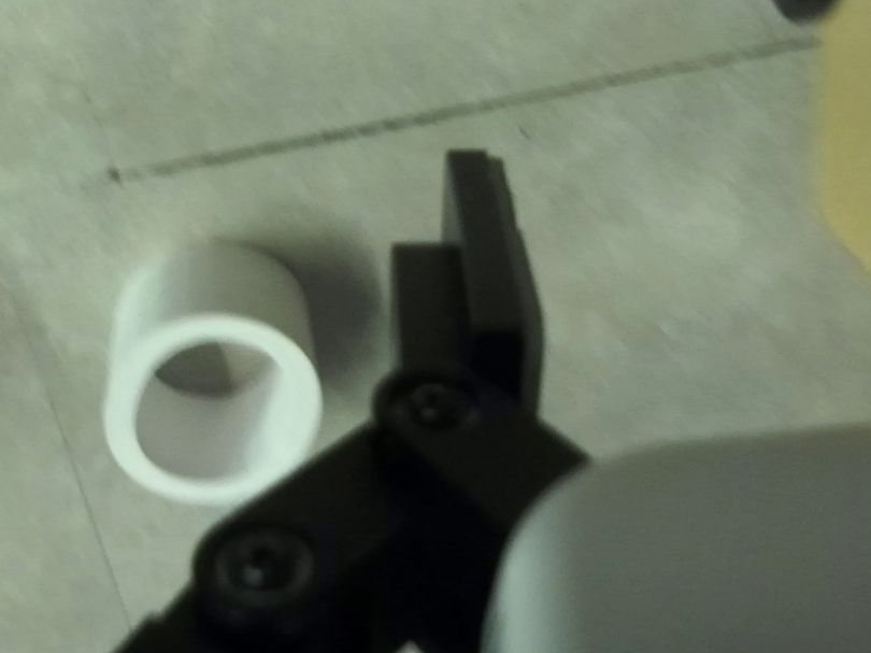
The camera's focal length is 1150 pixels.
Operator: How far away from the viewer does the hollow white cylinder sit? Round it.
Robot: 38 cm
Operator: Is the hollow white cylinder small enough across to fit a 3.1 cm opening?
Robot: no
